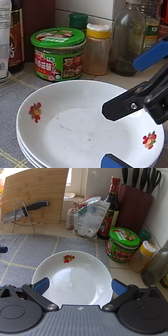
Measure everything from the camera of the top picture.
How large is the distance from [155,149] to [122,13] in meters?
0.285

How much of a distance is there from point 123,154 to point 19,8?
12.37 inches

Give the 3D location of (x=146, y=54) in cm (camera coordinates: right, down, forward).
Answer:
(7.7, -3.6, 26.9)

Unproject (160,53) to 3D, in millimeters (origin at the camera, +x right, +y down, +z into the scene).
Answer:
(94, -37, 260)

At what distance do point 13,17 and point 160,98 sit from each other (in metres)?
0.334

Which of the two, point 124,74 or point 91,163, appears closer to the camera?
point 91,163

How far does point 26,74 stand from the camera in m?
0.435

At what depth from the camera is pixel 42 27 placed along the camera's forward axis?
478mm

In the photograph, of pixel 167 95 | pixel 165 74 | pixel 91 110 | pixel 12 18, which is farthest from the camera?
pixel 12 18

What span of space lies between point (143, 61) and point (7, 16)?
246 millimetres

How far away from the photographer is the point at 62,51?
0.397 m

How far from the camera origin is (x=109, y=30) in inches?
17.42

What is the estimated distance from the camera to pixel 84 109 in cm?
32.6

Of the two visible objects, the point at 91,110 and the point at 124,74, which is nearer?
the point at 91,110

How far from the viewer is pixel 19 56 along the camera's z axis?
438mm

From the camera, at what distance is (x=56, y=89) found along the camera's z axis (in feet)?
1.068

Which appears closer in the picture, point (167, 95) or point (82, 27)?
point (167, 95)

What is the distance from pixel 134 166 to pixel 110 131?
6.4 centimetres

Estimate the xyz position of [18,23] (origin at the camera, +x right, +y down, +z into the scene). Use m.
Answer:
(-0.120, -0.117, 0.405)

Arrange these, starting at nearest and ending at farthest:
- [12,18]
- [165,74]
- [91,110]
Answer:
[165,74] → [91,110] → [12,18]

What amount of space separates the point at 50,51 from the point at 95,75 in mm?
115

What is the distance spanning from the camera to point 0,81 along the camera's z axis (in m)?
0.396

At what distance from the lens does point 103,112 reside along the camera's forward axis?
20.1 cm
